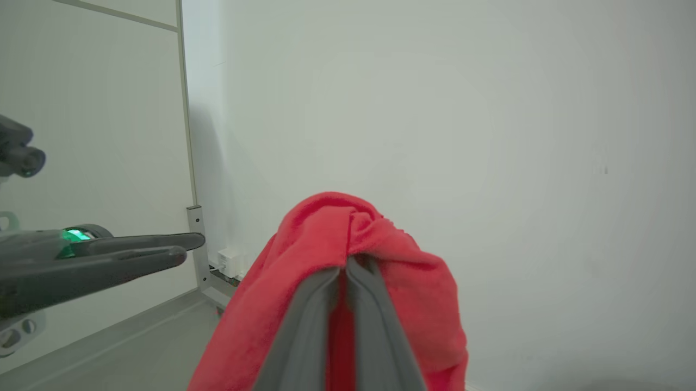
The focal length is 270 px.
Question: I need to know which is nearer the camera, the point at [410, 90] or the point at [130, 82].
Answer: point at [410, 90]

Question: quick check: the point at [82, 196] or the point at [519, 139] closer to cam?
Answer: point at [519, 139]

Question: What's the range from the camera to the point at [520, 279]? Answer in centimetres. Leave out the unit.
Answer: 49.8

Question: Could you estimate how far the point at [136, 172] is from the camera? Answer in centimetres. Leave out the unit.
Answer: 67.6

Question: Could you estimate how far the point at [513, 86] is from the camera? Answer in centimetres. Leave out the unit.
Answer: 44.8

